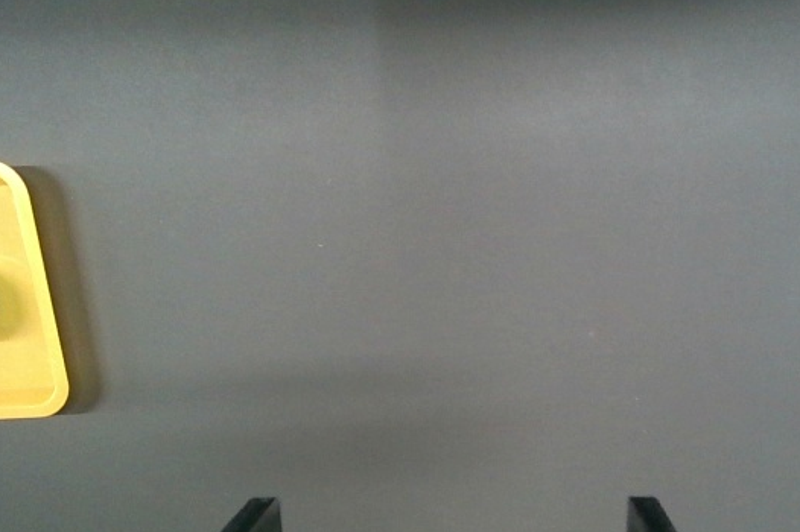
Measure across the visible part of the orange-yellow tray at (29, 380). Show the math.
True span ~ 23.2 cm
Opposite edges: (29, 199), (29, 417)
Apparent span = 417 - 199 = 218 px
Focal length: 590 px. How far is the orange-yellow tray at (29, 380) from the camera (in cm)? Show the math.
Distance = focal length * true span / apparent span = 590 * 23.2 / 218 = 62.8 cm
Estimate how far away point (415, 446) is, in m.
0.647
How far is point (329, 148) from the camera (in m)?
0.586
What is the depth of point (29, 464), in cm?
66.1
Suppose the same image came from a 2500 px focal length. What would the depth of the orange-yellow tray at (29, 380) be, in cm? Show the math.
Distance = focal length * true span / apparent span = 2500 * 23.2 / 218 = 266.1 cm
